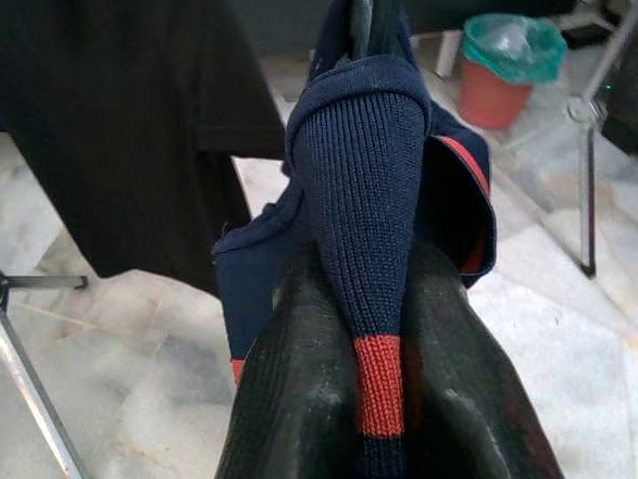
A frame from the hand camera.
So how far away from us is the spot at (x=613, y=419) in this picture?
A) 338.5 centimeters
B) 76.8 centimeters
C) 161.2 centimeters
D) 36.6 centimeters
B
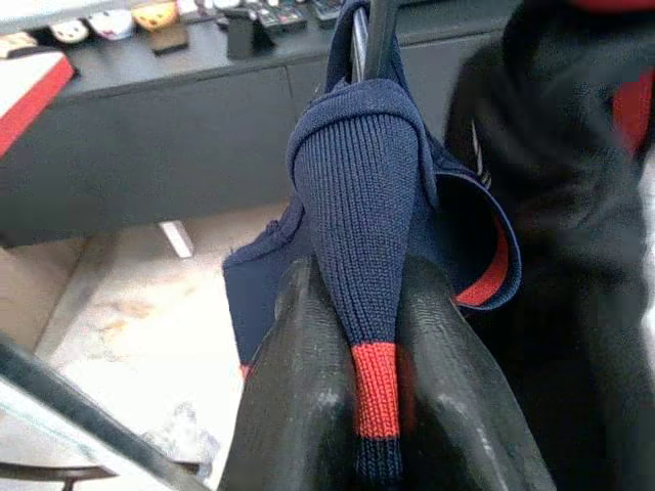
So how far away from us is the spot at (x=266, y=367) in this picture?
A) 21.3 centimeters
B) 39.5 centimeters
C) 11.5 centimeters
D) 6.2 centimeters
D
